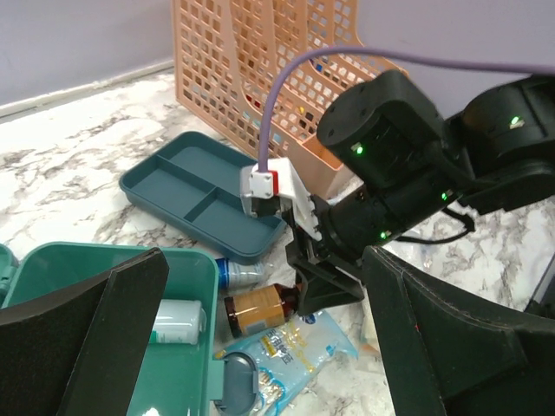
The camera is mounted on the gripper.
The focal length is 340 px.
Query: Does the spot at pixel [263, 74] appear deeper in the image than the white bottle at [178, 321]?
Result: yes
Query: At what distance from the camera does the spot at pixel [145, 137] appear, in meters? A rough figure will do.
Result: 0.53 meters
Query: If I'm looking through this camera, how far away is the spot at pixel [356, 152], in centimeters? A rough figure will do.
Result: 23 centimeters
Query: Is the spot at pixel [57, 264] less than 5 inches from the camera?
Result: no
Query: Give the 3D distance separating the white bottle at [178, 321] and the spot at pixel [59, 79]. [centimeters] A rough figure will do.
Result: 47 centimeters
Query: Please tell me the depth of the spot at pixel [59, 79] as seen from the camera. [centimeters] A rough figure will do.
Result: 55 centimeters
